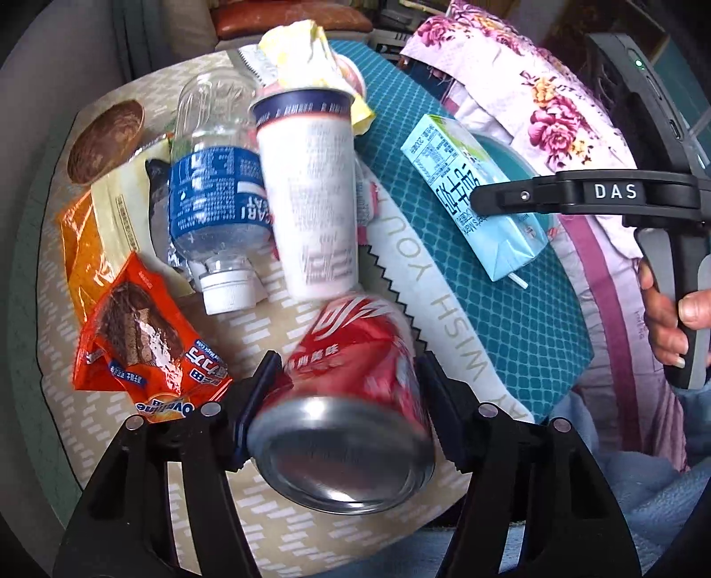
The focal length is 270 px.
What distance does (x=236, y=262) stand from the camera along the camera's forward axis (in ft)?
0.448

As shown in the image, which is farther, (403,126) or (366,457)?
(403,126)

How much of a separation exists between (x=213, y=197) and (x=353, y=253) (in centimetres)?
7.8

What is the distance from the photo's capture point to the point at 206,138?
0.401 feet

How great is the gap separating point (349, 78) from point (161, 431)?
26.1 centimetres

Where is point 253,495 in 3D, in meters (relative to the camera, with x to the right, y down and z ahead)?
(-0.056, 0.122, 0.122)

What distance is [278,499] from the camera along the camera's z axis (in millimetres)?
123

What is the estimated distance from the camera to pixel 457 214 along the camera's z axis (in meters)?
0.177

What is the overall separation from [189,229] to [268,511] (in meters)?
0.167

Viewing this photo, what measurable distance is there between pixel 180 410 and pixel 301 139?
14.0 centimetres

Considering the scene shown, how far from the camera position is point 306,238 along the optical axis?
12.5 centimetres

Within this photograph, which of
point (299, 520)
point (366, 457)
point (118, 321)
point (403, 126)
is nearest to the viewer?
point (366, 457)

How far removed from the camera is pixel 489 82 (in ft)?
1.423

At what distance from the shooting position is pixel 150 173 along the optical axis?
13.4 cm

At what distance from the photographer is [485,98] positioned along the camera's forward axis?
461mm

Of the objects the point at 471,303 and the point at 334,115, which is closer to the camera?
the point at 334,115

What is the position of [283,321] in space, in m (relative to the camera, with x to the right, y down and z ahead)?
(-0.040, 0.020, 0.166)

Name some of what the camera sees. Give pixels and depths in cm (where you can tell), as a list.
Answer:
- crinkled orange wrapper [147, 338]: 10.4 cm
- glossy red aluminium can [351, 400]: 7.3 cm
- white paper cup [311, 200]: 12.0 cm
- clear ribbed plastic bottle [213, 186]
